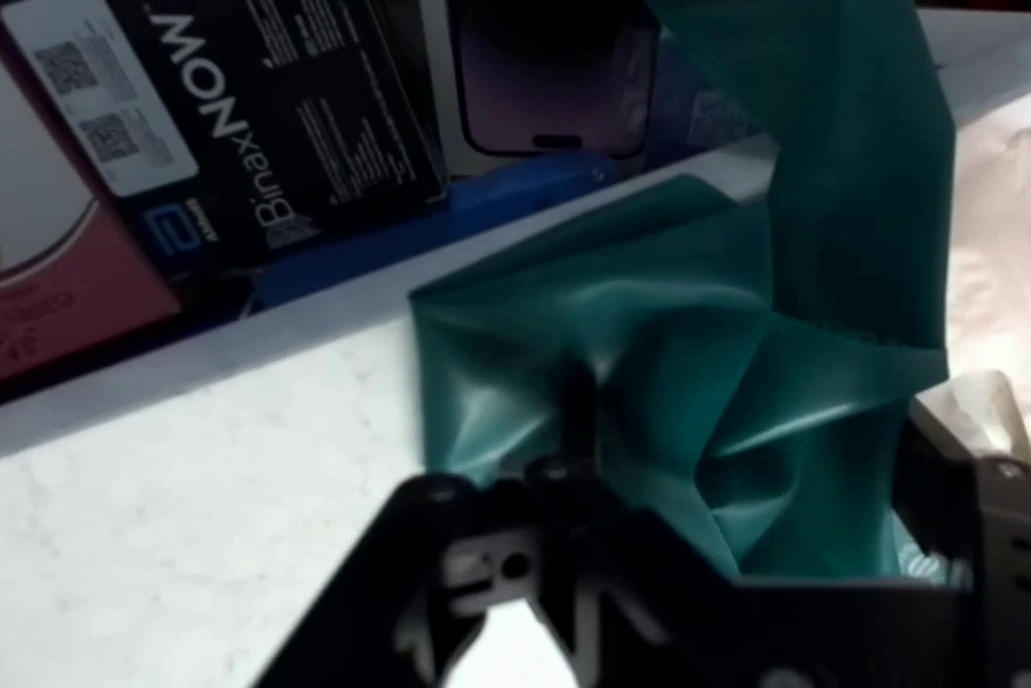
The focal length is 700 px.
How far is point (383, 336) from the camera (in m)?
0.154
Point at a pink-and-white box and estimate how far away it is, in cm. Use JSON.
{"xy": [76, 285], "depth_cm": 26.8}
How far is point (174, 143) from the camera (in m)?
0.246
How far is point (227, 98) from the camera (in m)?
0.242
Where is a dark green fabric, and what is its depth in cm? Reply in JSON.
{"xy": [746, 316], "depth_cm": 14.0}
